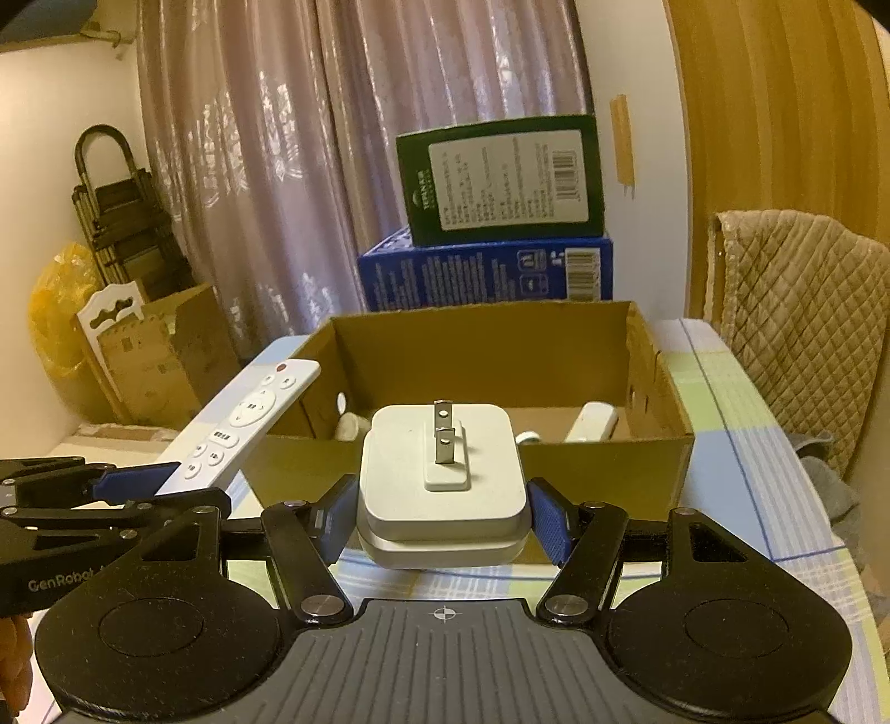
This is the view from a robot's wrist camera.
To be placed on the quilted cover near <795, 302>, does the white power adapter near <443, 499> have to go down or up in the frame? Up
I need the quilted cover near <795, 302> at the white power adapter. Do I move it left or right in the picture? Left
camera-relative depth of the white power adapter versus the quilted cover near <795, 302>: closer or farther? Closer
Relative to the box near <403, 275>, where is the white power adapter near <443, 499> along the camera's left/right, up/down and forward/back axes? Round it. 5cm to the right; 16cm down; 33cm back
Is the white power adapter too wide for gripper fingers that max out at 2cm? Yes
